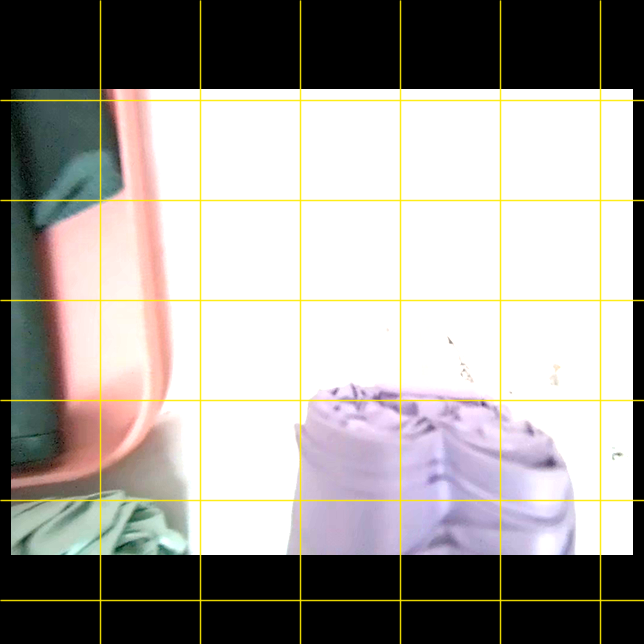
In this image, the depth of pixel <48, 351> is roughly 7 in.
